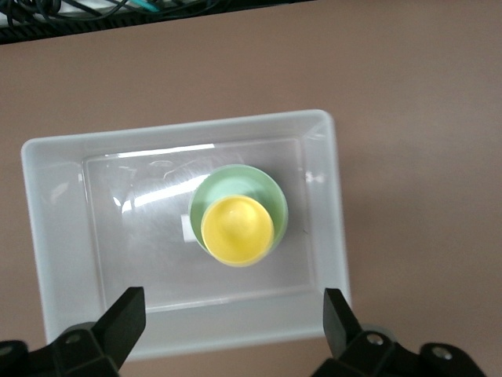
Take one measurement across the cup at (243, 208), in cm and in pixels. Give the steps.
True size: about 11.9 cm
Endpoints: (204, 249), (273, 179)
Size in the image = sqrt((273 - 204)^2 + (249 - 179)^2) = 98 px
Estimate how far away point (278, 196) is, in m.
0.373
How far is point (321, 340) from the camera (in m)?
0.433
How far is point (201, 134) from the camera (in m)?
0.356
